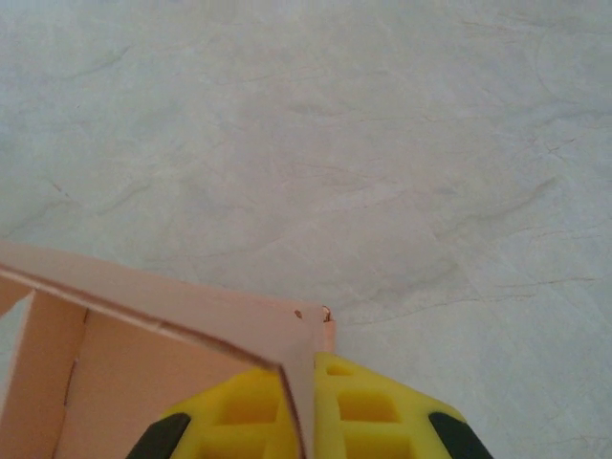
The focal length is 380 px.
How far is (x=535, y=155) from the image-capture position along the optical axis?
0.263 m

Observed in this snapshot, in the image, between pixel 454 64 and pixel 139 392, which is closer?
pixel 139 392

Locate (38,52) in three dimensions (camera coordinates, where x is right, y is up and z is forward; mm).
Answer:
(-230, 156, 325)

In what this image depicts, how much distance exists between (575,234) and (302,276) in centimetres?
17.7

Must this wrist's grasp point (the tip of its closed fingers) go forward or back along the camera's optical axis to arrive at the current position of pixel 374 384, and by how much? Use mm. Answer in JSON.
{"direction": "back", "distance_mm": 21}

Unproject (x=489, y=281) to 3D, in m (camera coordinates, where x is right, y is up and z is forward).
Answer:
(0.116, -0.031, 0.230)

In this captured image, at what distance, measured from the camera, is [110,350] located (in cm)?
20.6

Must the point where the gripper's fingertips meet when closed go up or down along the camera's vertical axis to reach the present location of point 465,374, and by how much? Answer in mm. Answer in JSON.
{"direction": "down", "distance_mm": 46}

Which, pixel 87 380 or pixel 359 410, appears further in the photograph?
pixel 87 380

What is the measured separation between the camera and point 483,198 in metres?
0.252

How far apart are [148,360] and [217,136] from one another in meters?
0.163

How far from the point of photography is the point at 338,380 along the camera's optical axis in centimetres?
7.4

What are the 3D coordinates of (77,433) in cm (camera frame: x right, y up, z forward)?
(-11.7, -10.6, 19.5)

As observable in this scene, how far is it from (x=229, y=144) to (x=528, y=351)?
0.772 ft

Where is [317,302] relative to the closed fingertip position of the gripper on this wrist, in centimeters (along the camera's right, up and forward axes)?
(0.9, -0.9, 13.8)

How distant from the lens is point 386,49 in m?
0.308

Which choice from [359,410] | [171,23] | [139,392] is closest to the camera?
[359,410]

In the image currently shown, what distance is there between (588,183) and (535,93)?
8.1cm

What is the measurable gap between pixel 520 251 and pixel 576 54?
183 mm

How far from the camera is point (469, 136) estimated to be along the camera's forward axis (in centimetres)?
27.2

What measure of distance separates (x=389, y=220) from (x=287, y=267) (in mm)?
74

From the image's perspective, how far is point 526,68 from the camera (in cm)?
29.4

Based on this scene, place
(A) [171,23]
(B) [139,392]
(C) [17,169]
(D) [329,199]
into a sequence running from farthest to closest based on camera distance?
(A) [171,23] > (C) [17,169] > (D) [329,199] > (B) [139,392]

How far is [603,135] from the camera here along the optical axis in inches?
10.51

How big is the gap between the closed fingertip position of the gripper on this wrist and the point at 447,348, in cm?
15.3

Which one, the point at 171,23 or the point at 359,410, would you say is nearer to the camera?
the point at 359,410

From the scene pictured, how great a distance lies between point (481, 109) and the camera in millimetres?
280
